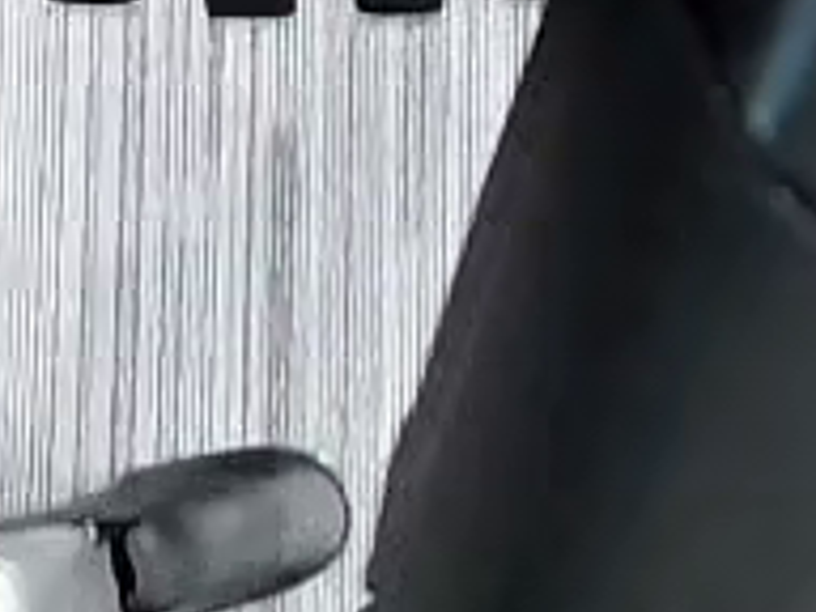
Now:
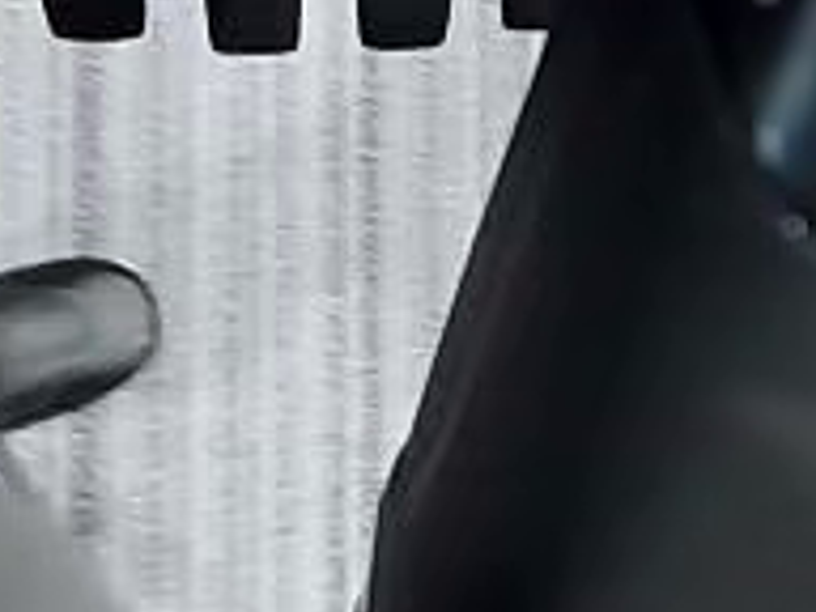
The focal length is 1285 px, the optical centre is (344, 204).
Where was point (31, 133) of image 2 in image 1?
[224, 313]
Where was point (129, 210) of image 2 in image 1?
[318, 391]
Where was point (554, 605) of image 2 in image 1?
on the gripper
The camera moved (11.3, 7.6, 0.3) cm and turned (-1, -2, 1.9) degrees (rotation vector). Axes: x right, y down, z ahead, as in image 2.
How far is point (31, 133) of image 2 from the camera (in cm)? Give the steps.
Same point in image 1: (224, 313)
Lens distortion: small
Corrected for the turn = (224, 313) rotated by (1, 2, -1.9) degrees = (273, 293)
Shift in x = 273 - 31 = 242 px
Pixels from centre = 273 - 344 = -71 px
Depth = (focal length * move right - pixels from centre * move ahead) / shift = (1285 * 11.3 - (-71) * 0.3) / 242 = (14520.5 - (-21.3)) / 242 = 14541.8 / 242 = 60.1 cm
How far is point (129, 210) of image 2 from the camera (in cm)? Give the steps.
Same point in image 1: (318, 391)
Lens distortion: small
Corrected for the turn = (318, 391) rotated by (1, 2, -1.9) degrees = (369, 368)
Shift in x = 369 - 129 = 240 px
Pixels from centre = 369 - 344 = 25 px
Depth = (focal length * move right - pixels from centre * move ahead) / shift = (1285 * 11.3 - 25 * 0.3) / 240 = (14520.5 - 7.5) / 240 = 14513 / 240 = 60.5 cm
